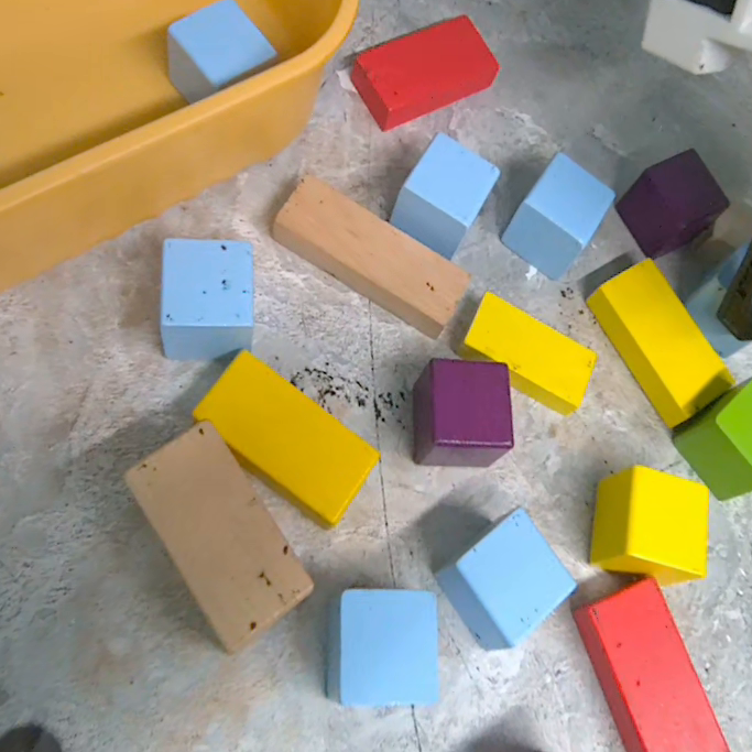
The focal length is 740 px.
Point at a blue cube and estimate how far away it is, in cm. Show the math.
Location: (451, 183)
Edge pixels: (417, 239), (470, 151)
Size in the image = sqrt((470 - 417)^2 + (239 - 151)^2) = 103 px
Actual size ≈ 3.8 cm
Depth = focal length * actual size / size in the image = 740 * 3.8 / 103 = 27.3 cm
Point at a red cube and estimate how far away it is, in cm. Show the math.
Location: (678, 751)
Edge pixels: (611, 709), (697, 673)
Size in the image = sqrt((697 - 611)^2 + (709 - 673)^2) = 93 px
Actual size ≈ 3.2 cm
Depth = focal length * actual size / size in the image = 740 * 3.2 / 93 = 25.5 cm
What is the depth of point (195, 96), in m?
0.291
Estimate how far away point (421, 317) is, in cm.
28.4
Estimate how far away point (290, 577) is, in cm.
22.0
